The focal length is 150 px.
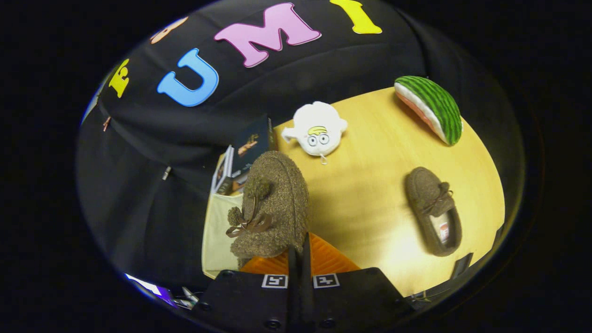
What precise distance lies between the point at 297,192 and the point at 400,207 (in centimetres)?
27.9

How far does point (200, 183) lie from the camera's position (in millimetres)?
1026

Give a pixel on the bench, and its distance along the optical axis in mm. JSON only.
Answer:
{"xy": [372, 184], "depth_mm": 344}

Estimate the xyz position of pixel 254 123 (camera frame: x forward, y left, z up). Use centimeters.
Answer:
(58.8, 17.0, 20.1)

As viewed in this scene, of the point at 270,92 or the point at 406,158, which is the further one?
the point at 270,92

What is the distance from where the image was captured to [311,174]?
465 millimetres

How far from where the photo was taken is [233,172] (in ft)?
1.54

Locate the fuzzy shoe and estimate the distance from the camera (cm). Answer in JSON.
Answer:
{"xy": [271, 208], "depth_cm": 13.0}

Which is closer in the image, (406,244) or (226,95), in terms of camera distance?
(406,244)

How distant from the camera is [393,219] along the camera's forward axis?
26.8cm

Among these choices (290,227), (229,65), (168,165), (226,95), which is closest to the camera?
(290,227)

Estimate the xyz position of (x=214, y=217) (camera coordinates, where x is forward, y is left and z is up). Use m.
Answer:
(0.347, 0.218, -0.151)

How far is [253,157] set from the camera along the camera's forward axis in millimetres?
452

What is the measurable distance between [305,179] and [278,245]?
36.8 centimetres

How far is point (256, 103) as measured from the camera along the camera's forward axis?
68.3cm

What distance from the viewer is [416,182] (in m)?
0.24

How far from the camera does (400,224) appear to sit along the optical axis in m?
0.25

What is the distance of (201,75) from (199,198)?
3.170ft

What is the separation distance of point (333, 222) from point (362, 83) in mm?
728
